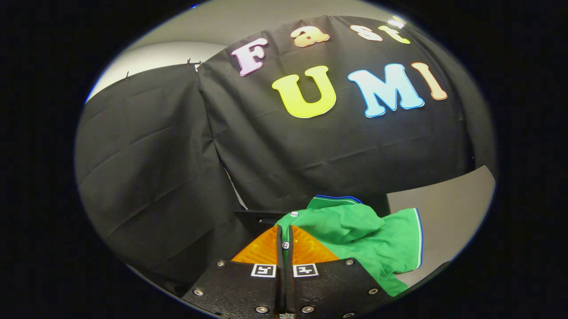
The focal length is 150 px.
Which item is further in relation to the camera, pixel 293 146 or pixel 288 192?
pixel 288 192

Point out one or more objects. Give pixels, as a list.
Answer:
- green polo shirt (355, 234)

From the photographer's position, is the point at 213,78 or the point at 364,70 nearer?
the point at 364,70

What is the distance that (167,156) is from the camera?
1.885ft

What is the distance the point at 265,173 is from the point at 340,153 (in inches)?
17.31

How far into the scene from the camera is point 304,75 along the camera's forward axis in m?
0.64

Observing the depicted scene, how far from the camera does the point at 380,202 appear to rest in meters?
0.73

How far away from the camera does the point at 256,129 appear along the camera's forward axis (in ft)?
2.57

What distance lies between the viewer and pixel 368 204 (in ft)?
2.49

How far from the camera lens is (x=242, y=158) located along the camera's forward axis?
0.82 metres

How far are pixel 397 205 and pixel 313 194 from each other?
1.869 ft

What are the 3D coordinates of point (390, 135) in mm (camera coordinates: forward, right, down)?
(599, 528, -178)

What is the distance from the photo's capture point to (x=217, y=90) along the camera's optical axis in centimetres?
74.5

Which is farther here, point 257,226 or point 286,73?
point 286,73

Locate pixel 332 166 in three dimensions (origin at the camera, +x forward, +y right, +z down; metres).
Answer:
(0.751, 0.237, 0.009)

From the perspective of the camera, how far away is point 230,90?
74.0cm

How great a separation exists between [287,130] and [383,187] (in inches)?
26.05

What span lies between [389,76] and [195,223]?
1382mm
